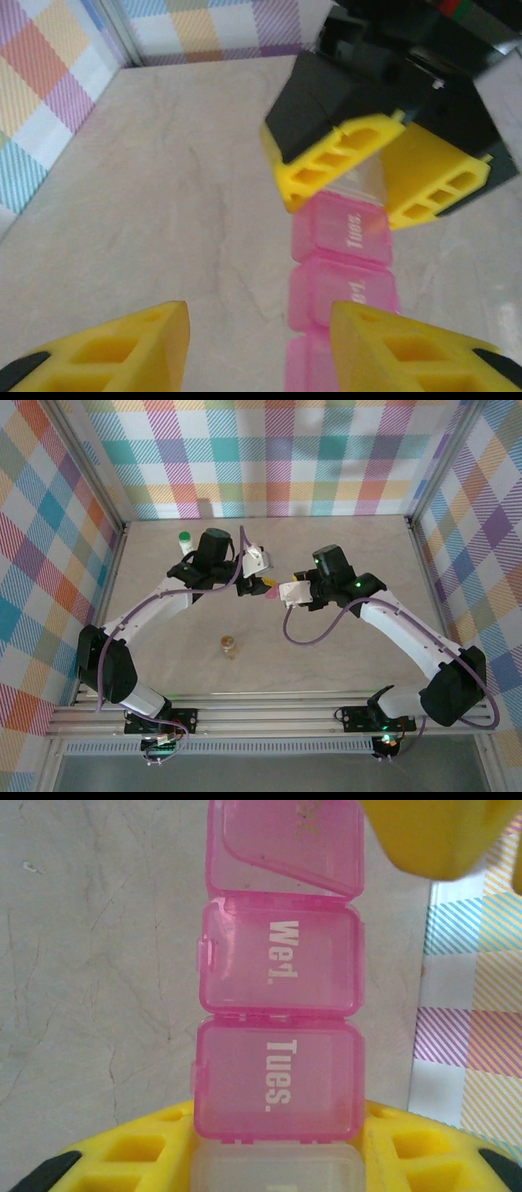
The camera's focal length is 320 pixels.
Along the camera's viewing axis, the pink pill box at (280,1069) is 7 cm out.
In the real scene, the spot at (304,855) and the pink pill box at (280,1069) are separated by 5 cm, point to point.
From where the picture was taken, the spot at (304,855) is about 8 cm away.
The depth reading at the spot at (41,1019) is 22 cm.
